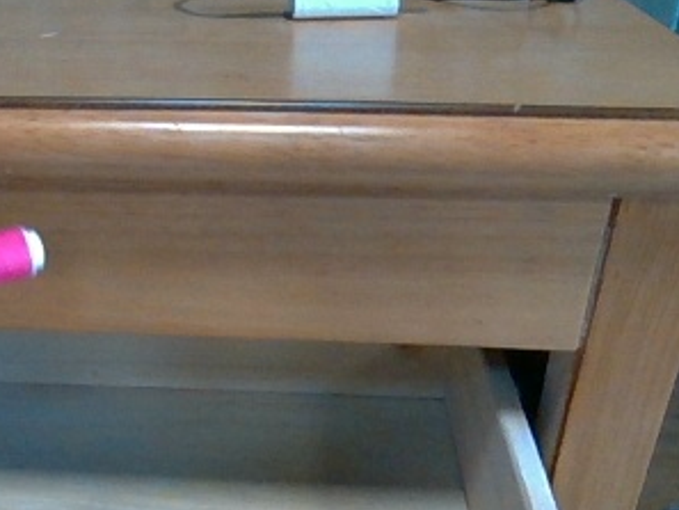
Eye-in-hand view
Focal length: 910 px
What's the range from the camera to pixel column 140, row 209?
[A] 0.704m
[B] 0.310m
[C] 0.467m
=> [B]
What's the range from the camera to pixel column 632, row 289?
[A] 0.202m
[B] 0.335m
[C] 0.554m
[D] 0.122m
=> [B]
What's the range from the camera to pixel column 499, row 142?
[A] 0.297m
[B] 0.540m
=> [A]
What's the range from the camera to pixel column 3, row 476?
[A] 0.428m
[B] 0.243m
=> [A]
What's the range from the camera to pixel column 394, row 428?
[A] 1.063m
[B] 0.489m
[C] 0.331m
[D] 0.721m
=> [B]
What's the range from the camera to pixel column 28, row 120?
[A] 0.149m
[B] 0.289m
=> [B]
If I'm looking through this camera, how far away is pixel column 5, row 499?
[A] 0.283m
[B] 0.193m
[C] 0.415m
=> [C]
